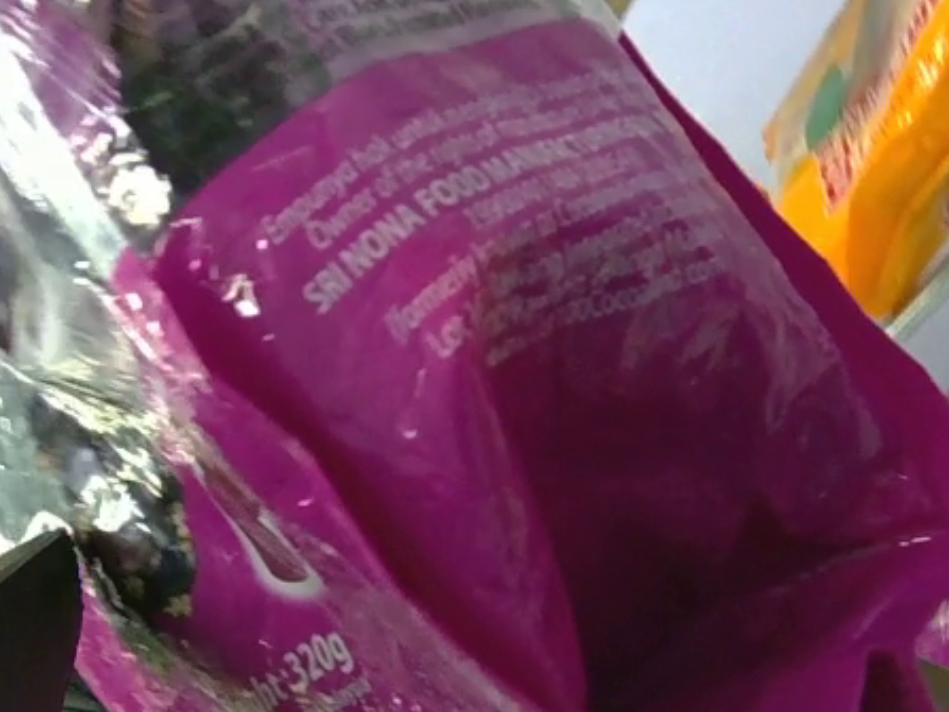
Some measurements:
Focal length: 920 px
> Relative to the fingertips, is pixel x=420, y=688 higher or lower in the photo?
lower
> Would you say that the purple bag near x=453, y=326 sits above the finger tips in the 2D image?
yes
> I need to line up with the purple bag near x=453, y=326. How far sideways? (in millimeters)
10 millimeters to the right
